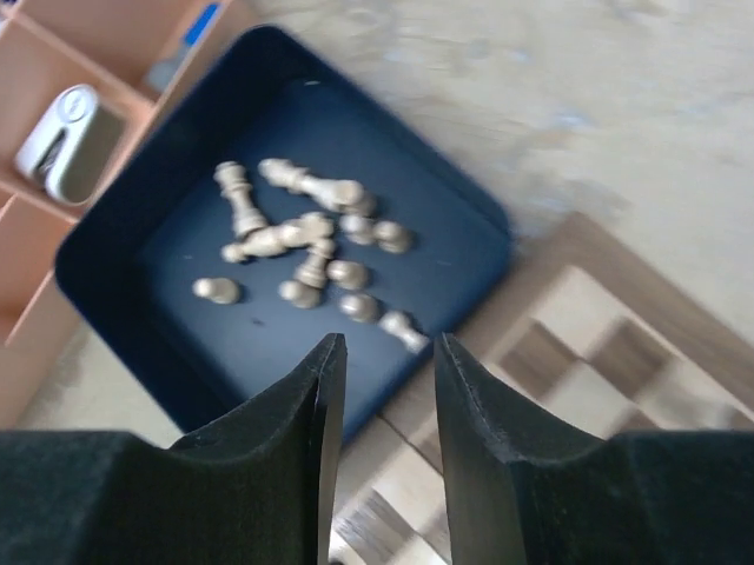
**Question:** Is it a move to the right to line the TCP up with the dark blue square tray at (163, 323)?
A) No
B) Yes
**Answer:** A) No

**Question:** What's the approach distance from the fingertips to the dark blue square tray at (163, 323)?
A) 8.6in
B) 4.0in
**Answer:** B) 4.0in

